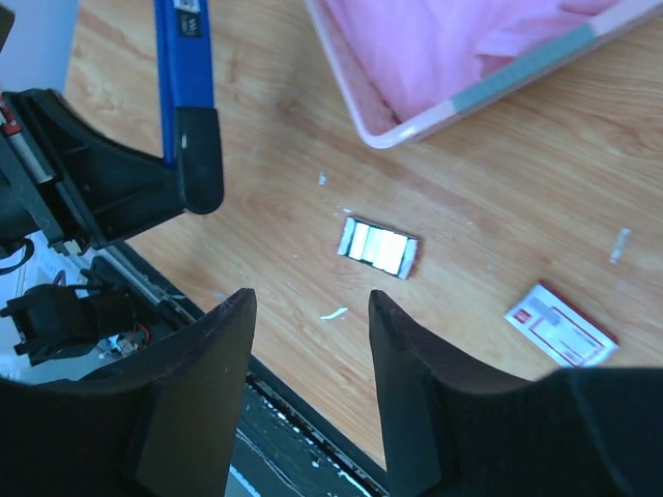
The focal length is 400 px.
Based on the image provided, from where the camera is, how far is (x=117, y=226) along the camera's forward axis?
267 millimetres

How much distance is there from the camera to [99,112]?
22.80 inches

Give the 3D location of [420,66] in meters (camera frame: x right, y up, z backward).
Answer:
(0.069, 0.134, -0.300)

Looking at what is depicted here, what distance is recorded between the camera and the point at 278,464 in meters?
0.476

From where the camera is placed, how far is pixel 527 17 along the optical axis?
24.1 centimetres

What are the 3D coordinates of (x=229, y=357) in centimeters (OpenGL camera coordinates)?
(-2.7, -3.0, -10.8)

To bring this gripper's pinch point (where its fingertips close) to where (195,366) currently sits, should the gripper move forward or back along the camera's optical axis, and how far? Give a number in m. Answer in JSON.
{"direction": "back", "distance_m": 0.068}

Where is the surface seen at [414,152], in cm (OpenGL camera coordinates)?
(7.6, 8.2, -35.4)

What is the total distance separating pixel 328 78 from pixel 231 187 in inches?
6.58

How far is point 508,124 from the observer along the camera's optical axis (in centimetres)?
31.4

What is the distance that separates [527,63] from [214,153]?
0.190 meters

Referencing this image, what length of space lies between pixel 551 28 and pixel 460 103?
64mm

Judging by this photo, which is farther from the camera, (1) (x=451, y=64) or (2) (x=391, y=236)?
(2) (x=391, y=236)

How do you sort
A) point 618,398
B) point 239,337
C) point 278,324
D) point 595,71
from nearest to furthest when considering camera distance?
point 618,398 < point 239,337 < point 595,71 < point 278,324

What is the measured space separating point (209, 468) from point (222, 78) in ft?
1.465

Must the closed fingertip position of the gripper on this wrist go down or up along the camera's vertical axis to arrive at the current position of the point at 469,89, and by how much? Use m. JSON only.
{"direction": "up", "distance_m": 0.116}

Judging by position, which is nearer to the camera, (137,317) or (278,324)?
(278,324)

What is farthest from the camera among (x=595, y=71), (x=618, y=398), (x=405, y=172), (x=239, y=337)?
(x=405, y=172)

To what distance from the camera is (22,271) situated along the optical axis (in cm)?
74.8

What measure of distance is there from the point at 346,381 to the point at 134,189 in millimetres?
276

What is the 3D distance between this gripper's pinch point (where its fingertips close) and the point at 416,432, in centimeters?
8.2

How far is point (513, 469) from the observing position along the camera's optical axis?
0.141 feet

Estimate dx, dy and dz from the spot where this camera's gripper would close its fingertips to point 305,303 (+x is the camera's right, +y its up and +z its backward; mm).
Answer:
(-19, -42, -283)

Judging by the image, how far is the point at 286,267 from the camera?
0.439m

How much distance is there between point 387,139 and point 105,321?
44.7cm

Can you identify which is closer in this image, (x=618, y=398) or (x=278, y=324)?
(x=618, y=398)

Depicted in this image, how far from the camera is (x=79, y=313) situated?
1.597ft
